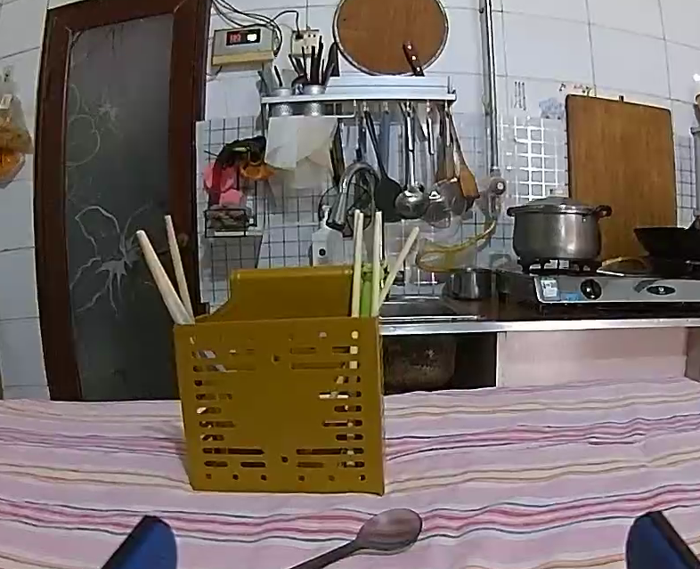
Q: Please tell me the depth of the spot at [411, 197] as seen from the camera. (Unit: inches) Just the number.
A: 61.9
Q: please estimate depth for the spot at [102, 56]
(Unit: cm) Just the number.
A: 168.5
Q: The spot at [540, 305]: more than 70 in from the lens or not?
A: no
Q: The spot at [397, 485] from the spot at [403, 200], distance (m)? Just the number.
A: 1.255
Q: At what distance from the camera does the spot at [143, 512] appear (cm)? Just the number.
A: 34.0
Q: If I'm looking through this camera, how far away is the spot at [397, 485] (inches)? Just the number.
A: 14.8
